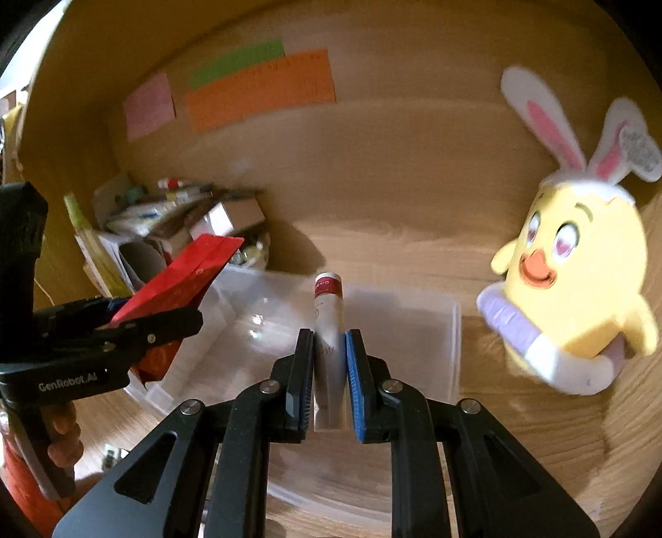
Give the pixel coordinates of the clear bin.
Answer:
(413,331)

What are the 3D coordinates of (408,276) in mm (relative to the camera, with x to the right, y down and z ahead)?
(107, 2, 321)

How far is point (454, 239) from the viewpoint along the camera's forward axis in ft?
0.883

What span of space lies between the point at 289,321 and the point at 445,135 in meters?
0.249

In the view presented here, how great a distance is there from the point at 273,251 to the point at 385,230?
165 millimetres

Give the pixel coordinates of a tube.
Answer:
[328,314]

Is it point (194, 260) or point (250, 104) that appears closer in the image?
point (194, 260)

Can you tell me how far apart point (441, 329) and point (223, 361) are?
8.52 inches

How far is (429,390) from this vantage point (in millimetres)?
192

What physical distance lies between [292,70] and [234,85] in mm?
79

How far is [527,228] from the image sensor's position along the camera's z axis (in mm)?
172

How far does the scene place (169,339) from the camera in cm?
12.3

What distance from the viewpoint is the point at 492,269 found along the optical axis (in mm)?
270

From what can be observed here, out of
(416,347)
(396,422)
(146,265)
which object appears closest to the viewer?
(396,422)

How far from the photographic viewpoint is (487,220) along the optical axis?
0.240 metres

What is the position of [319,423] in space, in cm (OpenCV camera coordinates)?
(-0.3, 6.3, 9.6)

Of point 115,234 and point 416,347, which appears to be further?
point 115,234

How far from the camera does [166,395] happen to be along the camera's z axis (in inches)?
8.04

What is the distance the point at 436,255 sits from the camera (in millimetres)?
290
